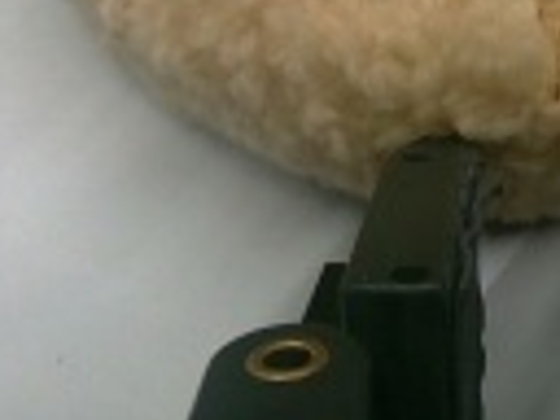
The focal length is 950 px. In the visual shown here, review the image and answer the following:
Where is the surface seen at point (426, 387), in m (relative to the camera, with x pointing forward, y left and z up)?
(0.075, -0.012, -0.014)

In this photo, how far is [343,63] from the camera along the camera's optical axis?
10.0cm

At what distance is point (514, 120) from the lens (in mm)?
98

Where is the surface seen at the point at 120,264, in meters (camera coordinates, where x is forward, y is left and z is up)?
(0.123, 0.018, -0.007)

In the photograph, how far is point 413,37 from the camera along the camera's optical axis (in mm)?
98

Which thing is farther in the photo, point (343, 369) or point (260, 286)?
point (260, 286)

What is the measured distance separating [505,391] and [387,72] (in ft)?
0.125

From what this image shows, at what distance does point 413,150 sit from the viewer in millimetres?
98

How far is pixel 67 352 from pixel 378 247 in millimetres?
51

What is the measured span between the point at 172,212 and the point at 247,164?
11 mm

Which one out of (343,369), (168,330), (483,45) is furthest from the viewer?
(168,330)

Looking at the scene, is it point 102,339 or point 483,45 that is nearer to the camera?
point 483,45

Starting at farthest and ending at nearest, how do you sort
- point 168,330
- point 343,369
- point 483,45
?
point 168,330 → point 483,45 → point 343,369

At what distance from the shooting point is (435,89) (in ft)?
0.322

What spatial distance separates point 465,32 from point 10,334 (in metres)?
0.063

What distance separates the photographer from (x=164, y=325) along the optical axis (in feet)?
0.385

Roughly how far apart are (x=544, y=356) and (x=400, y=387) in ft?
0.120

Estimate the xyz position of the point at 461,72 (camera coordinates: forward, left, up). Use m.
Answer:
(0.097, -0.019, 0.014)

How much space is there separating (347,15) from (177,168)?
0.037 metres

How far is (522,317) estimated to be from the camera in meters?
0.109

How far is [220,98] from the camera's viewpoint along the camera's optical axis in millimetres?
111

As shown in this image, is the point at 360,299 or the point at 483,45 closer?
the point at 360,299

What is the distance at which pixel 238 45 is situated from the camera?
0.105 metres
